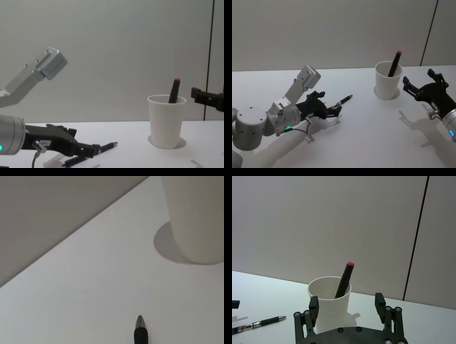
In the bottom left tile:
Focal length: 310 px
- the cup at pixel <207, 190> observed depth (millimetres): 244
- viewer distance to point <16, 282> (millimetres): 330
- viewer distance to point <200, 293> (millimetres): 272
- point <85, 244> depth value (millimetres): 365
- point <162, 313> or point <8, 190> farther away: point <8, 190>
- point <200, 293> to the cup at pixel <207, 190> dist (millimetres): 90
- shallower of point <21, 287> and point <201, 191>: point <201, 191>
